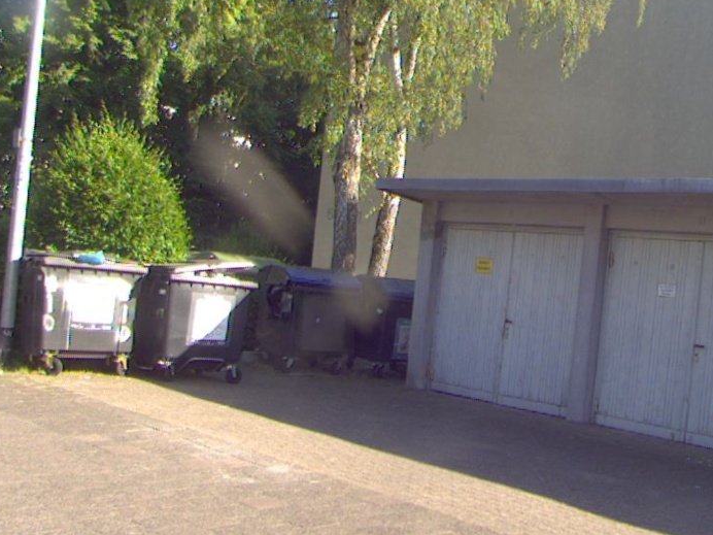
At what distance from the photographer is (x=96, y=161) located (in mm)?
13045

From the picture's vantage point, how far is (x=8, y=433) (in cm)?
838

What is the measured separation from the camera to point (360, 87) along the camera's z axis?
19146 mm

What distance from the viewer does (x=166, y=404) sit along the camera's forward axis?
10.5 meters

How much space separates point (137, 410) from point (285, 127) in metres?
45.8

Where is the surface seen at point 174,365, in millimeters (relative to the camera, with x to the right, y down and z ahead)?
(-2082, 1107, 12144)

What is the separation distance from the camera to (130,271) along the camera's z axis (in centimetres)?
1201

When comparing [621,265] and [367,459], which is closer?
[367,459]

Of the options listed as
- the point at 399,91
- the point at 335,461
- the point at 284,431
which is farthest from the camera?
the point at 399,91

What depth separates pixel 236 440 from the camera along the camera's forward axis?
8725 mm

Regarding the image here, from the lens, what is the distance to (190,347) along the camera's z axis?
40.0 feet

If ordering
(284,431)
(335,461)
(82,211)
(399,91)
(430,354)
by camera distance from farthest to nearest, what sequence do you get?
(399,91)
(430,354)
(82,211)
(284,431)
(335,461)

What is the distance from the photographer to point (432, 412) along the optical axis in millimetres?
11844

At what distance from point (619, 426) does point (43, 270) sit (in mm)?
6669

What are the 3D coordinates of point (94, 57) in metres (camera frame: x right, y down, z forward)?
(-11.44, -8.93, 47.11)

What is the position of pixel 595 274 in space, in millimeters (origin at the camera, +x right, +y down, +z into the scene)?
(2847, 81, 11877)

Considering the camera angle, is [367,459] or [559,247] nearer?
[367,459]

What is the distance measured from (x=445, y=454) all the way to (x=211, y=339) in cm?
416

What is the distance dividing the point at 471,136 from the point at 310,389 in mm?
14302

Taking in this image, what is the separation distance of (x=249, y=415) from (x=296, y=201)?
42.4 m

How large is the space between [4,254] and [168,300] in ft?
8.15

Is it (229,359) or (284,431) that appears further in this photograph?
(229,359)

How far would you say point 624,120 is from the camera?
81.5 feet
